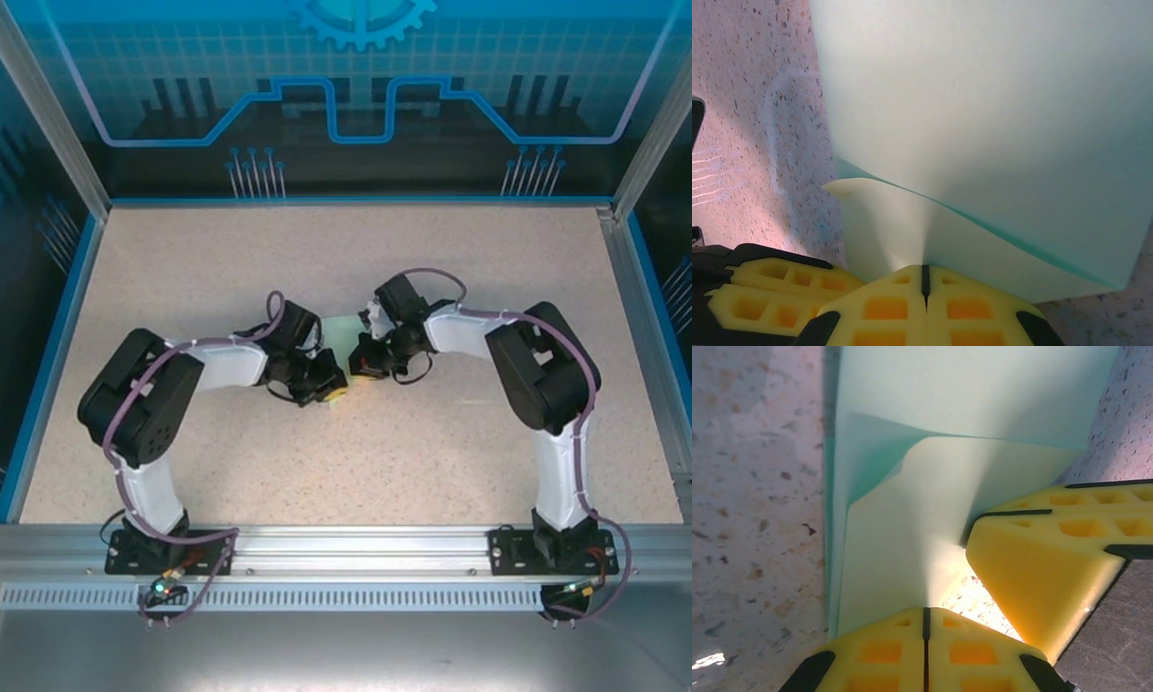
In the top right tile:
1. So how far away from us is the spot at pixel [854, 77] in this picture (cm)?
9.2
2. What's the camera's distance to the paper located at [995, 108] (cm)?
6.4
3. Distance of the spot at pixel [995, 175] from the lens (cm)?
6.8
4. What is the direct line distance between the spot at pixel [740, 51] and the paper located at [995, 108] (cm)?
14.5
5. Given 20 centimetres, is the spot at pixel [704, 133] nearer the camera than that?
No
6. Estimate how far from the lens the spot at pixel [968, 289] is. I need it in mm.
73
